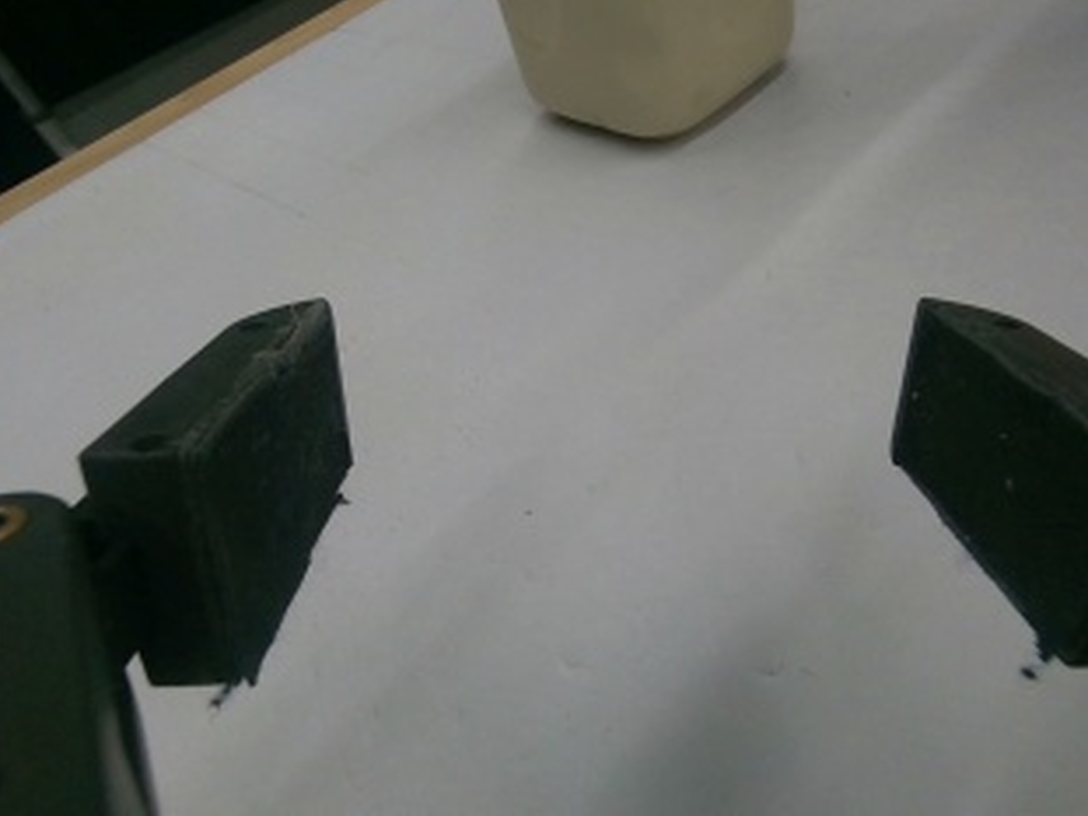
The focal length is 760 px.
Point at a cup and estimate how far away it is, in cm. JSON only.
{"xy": [648, 47], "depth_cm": 22.8}
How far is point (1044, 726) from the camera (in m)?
0.118
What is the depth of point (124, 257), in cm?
29.0
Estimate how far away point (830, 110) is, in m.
0.250
